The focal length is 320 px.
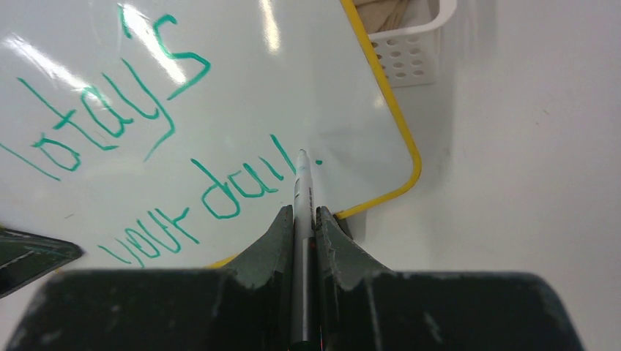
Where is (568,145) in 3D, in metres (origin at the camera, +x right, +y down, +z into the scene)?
(0.192, -0.023, 0.232)

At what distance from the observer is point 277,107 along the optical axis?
0.681ft

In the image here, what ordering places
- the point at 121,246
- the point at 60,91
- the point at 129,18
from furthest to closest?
the point at 121,246 → the point at 60,91 → the point at 129,18

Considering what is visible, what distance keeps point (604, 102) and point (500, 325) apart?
0.292 meters

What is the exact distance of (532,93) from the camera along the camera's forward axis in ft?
0.830

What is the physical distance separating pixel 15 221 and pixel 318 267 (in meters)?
0.312

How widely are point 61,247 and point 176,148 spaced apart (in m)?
0.162

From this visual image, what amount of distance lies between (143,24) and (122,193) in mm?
134

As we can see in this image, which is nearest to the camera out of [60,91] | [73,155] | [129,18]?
[129,18]

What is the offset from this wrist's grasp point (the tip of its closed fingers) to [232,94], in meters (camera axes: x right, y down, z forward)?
(-0.048, -0.070, 0.055)

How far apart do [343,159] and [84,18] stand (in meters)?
0.182

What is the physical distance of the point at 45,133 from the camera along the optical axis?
227 millimetres

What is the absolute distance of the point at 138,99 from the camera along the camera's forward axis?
8.25 inches

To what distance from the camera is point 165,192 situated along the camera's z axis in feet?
0.819

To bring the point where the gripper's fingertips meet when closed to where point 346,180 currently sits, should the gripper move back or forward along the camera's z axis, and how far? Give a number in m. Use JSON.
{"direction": "forward", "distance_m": 0.086}

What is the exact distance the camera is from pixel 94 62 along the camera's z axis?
0.198m

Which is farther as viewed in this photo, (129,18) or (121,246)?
(121,246)

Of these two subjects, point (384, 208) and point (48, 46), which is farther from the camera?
point (384, 208)

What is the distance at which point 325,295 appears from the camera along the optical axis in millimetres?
79

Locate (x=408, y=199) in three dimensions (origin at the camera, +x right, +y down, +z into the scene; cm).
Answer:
(8.3, 1.9, 26.6)

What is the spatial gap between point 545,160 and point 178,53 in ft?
0.881

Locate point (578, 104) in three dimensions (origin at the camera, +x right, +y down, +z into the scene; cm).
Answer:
(20.4, -5.4, 23.8)

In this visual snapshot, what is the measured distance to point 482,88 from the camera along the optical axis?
0.886 ft

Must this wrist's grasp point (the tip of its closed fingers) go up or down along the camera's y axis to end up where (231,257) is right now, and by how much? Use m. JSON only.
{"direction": "down", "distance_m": 0.055}

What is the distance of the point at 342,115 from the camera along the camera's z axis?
0.684 ft

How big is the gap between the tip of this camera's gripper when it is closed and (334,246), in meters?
0.057

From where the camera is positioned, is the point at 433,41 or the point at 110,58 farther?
the point at 433,41
